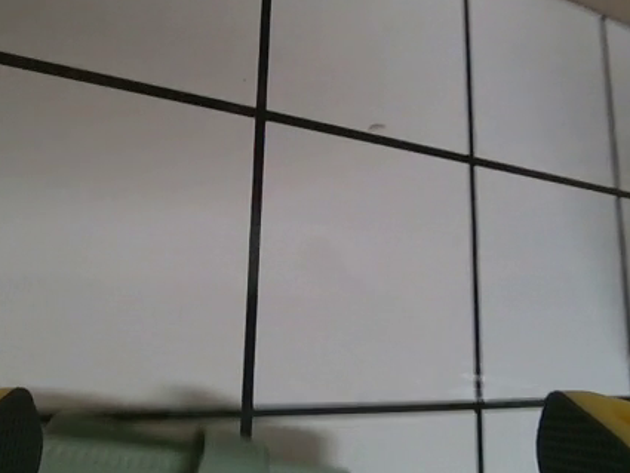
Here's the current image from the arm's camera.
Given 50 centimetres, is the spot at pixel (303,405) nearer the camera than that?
Yes.

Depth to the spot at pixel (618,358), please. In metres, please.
0.286

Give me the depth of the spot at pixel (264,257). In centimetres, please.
19.7

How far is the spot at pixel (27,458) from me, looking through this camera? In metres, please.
0.090

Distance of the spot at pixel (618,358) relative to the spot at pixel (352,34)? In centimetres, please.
19.5

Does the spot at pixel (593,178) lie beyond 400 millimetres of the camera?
No.

